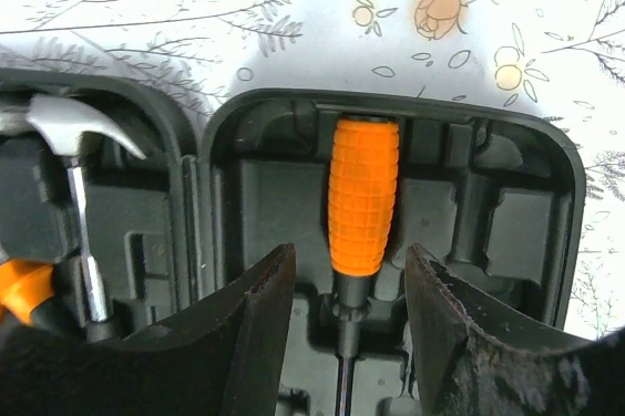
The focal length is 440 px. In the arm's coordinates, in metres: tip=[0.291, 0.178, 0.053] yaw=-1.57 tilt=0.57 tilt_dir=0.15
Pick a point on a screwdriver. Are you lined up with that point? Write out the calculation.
Screwdriver: pixel (365, 151)
Where the gripper would land: (354, 231)
Gap right in the image ≈ 0.004 m
Gap up in the image ≈ 0.031 m
Image right, in the arm's axes = (cos(yaw), sin(yaw)) = (cos(-1.57), sin(-1.57)) = (0.001, -1.000)
Image up, in the arm's axes = (-sin(yaw), cos(yaw)) = (1.000, 0.001)
Move = gap right × image right + gap up × image up = 0.004 × (0.001, -1.000) + 0.031 × (1.000, 0.001) = (0.031, -0.004) m
New position = tip + move = (0.291, 0.178) + (0.031, -0.004) = (0.322, 0.174) m
Length of the move = √(0.031² + (-0.004)²) = 0.031 m
Lined up (within 0.02 m)? 0.031 ≥ 0.02, so no
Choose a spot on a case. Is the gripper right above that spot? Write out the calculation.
Case: pixel (183, 217)
Where the gripper would land: (354, 231)
Gap right in the image ≈ -0.068 m
Gap up in the image ≈ 0.004 m
Image right, in the arm's axes = (cos(yaw), sin(yaw)) = (cos(-1.57), sin(-1.57)) = (0.001, -1.000)
Image up, in the arm's axes = (-sin(yaw), cos(yaw)) = (1.000, 0.001)
Move = gap right × image right + gap up × image up = -0.068 × (0.001, -1.000) + 0.004 × (1.000, 0.001) = (0.004, 0.068) m
New position = tip + move = (0.291, 0.178) + (0.004, 0.068) = (0.295, 0.246) m
Length of the move = √(0.004² + 0.068²) = 0.068 m
Lined up (within 0.02 m)? 0.068 ≥ 0.02, so no
